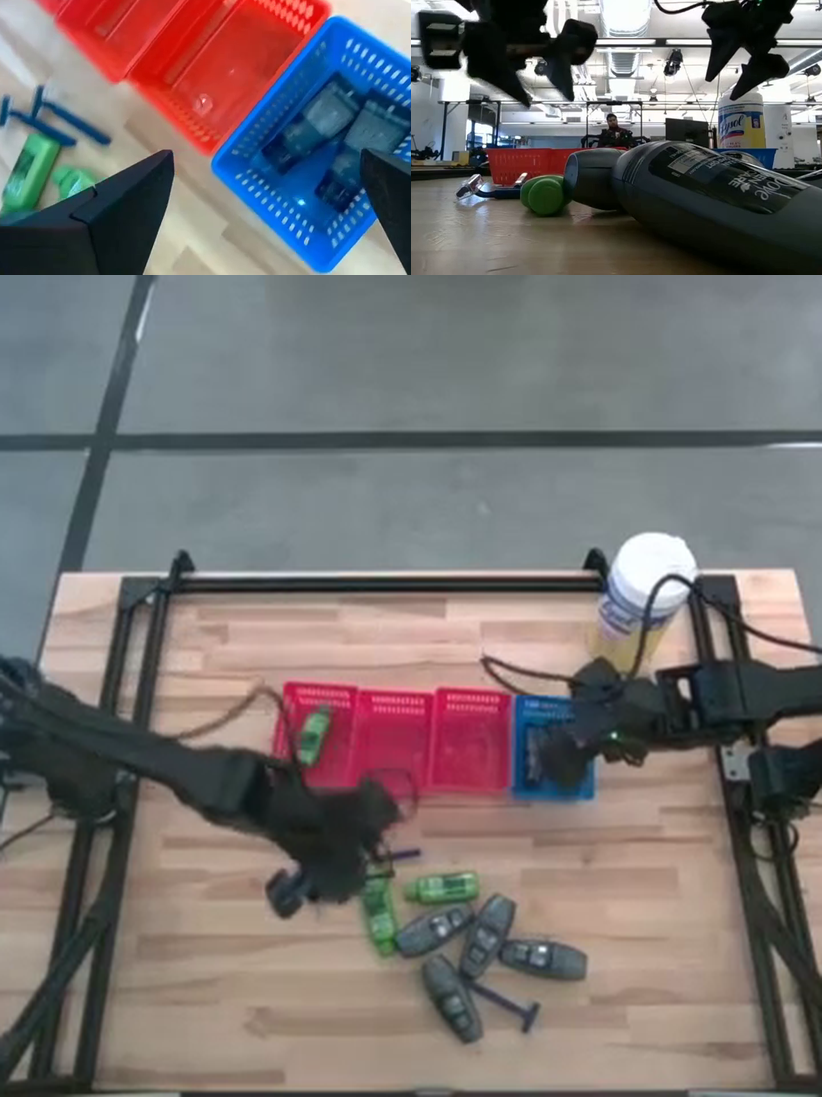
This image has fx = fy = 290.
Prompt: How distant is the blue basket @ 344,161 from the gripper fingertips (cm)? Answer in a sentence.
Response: It's 13.7 centimetres.

